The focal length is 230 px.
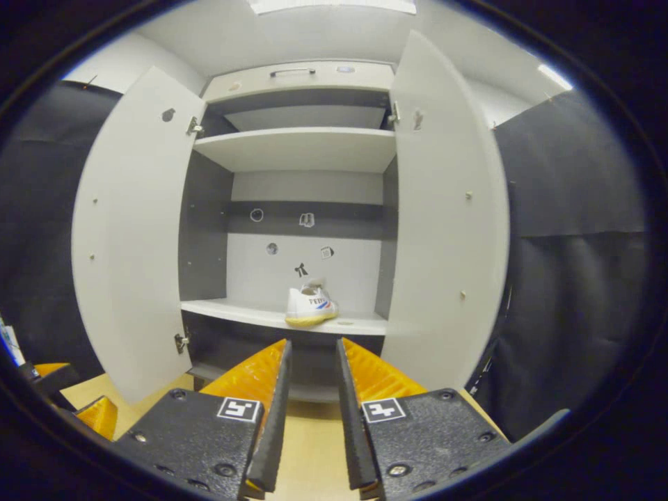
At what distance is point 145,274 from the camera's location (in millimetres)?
312

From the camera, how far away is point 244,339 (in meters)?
0.647

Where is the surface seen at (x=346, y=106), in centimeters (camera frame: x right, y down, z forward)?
(4.7, -45.5, 50.1)

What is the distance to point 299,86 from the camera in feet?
1.333

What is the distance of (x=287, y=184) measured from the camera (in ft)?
2.282

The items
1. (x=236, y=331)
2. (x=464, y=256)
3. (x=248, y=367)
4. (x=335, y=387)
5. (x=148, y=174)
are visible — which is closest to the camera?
(x=248, y=367)

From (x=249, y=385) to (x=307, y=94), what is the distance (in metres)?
0.643

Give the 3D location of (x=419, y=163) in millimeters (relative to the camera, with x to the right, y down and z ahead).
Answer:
(131, -148, 296)

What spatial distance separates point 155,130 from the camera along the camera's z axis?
10.69 inches

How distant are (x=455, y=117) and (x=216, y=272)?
0.708 meters

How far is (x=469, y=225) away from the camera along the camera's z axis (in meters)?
0.179

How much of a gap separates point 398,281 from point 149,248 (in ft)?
1.571

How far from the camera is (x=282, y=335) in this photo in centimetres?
65.8

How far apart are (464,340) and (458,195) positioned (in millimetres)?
156

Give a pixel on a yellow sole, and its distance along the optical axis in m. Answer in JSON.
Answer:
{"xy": [312, 321], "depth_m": 0.396}

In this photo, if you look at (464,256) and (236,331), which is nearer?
(464,256)

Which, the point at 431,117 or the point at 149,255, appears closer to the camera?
the point at 431,117

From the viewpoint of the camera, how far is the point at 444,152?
0.212 metres
